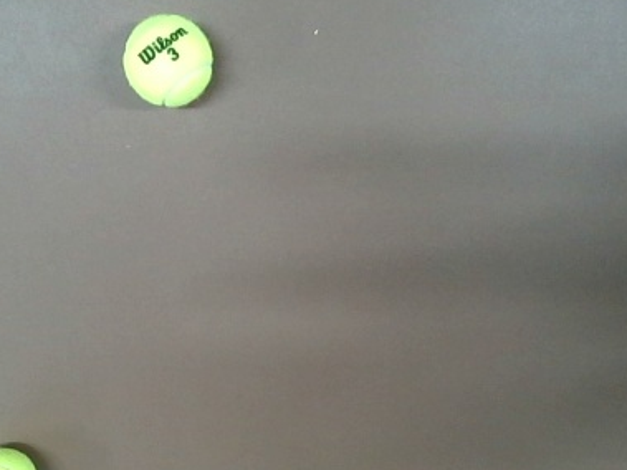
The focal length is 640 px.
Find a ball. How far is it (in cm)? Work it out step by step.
Location: (166, 50)
Endpoints: (167, 15), (167, 106)
Size in pixels = 106 − 15 = 91 px
Real size ≈ 6.5 cm
Distance = focal length × real size ÷ size in pixels = 640 × 6.5 ÷ 91 = 45.7 cm
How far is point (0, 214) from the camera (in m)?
0.564
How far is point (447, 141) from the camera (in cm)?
55.8
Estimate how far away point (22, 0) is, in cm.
51.1
